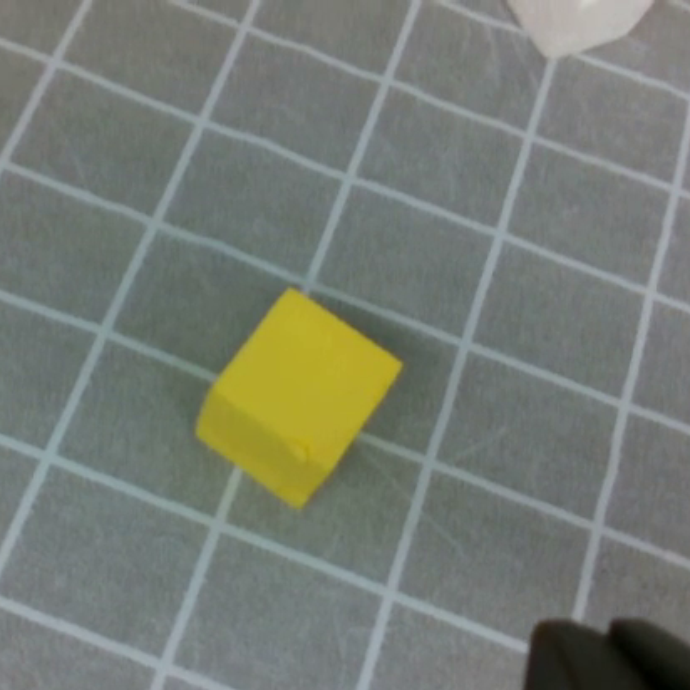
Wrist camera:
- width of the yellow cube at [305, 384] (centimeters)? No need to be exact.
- 3 centimeters
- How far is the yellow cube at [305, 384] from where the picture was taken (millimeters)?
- 237 millimeters
